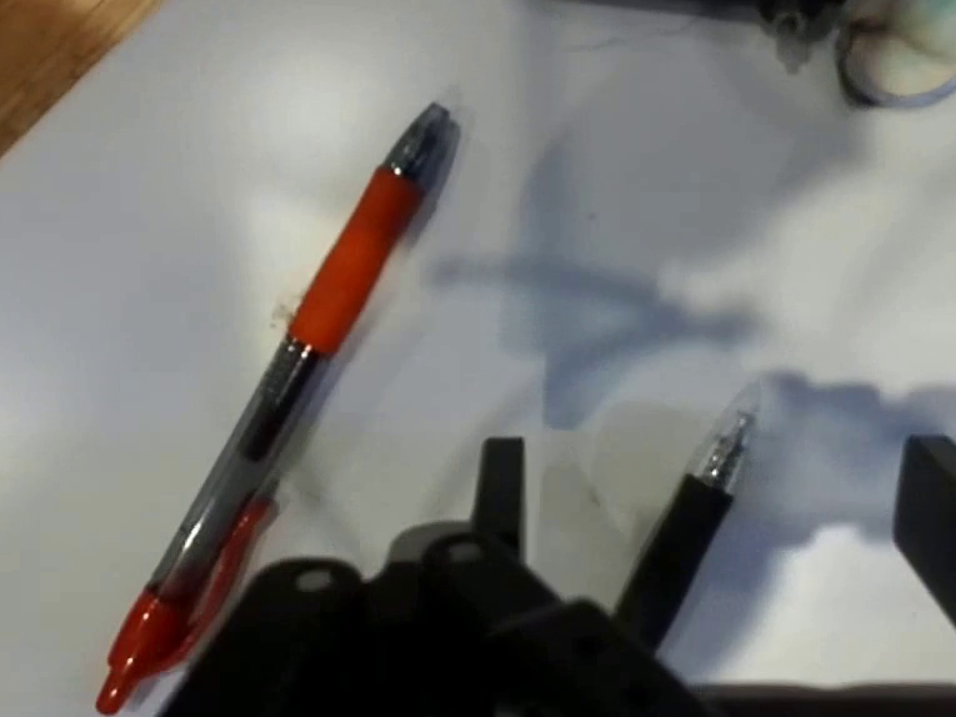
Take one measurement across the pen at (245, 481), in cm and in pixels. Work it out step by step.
Actual size: about 14.2 cm
Edge pixels: (122, 705), (448, 115)
Size in the image = sqrt((448 - 122)^2 + (705 - 115)^2) = 674 px
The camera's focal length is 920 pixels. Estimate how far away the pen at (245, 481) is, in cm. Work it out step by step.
Distance from the camera = focal length * actual size / size in the image = 920 * 14.2 / 674 = 19.4 cm
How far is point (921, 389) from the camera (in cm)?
19.5
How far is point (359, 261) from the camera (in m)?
0.186
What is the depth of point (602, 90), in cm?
19.3
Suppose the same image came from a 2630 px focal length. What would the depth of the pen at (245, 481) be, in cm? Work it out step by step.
Distance from the camera = focal length * actual size / size in the image = 2630 * 14.2 / 674 = 55.4 cm
